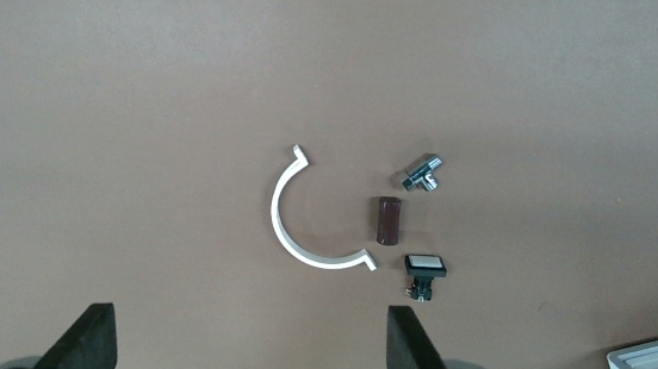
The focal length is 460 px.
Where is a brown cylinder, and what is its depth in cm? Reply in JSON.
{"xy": [389, 211], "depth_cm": 60.9}
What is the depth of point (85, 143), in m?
0.654
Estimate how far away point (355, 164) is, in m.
0.627
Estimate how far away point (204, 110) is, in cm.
63.0
